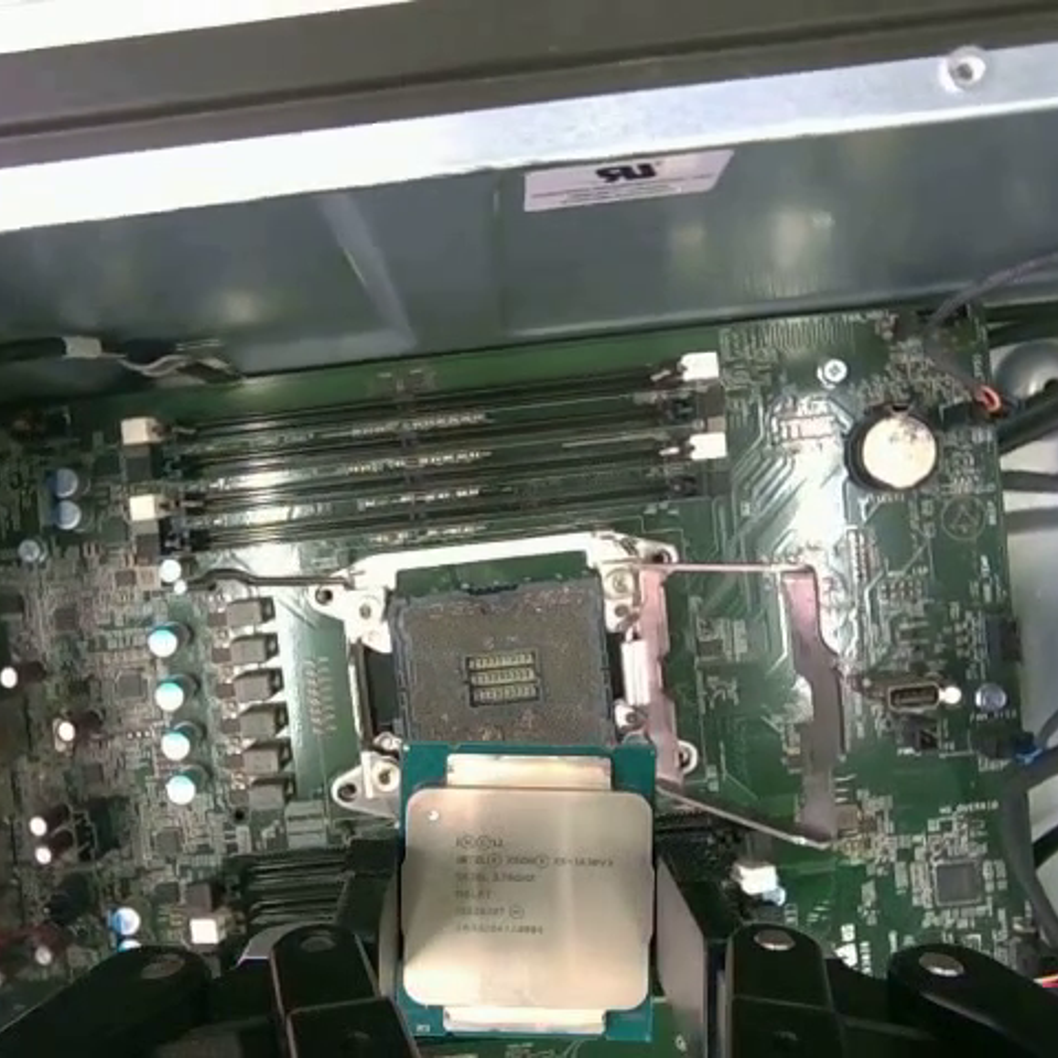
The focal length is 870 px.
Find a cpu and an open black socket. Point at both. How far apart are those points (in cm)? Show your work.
Cpu: at (527, 900), depth ≈ 14.4 cm
Open black socket: at (501, 673), depth ≈ 24.3 cm
Gap in the image plane ≈ 2.2 cm
Depth gap = 24.3 − 14.4 = 9.9 cm
Distance = √(gap in the image plane² + depth gap²) = √(2.2² + 9.9²) = 10.1 cm
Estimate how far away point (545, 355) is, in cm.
24.2
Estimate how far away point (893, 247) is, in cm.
18.6
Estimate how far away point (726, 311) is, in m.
0.235
